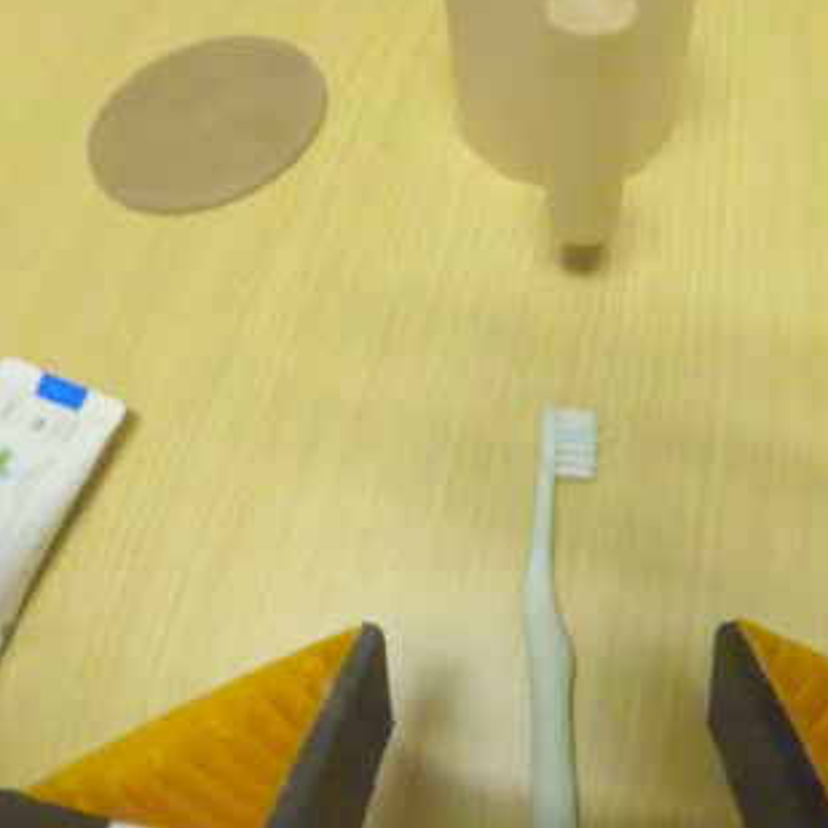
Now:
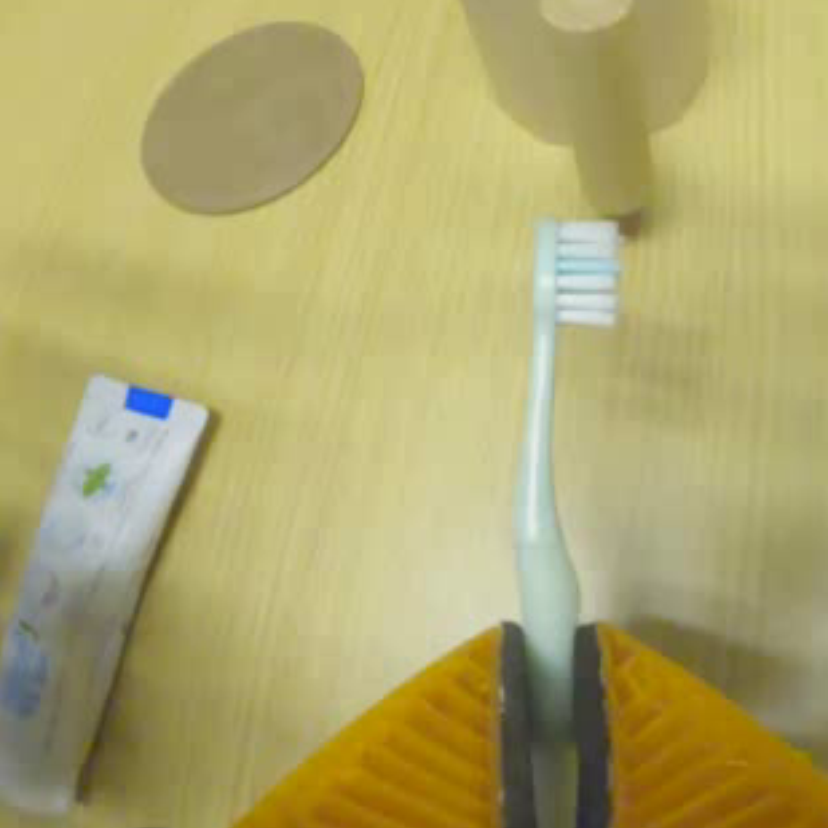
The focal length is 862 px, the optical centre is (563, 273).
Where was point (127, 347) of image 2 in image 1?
[46, 335]
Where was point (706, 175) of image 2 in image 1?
[666, 222]
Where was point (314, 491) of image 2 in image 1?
[229, 503]
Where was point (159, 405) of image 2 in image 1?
[72, 396]
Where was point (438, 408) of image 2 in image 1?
[371, 426]
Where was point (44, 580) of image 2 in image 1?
out of view
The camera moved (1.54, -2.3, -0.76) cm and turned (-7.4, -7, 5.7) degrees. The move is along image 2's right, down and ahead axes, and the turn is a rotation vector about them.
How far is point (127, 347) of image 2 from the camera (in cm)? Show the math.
In image 1: (46, 335)
Lens distortion: too large to triangulate
Depth by eye: about 26.2 cm
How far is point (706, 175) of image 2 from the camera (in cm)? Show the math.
In image 1: (666, 222)
Lens distortion: too large to triangulate
Depth by eye: about 26.8 cm
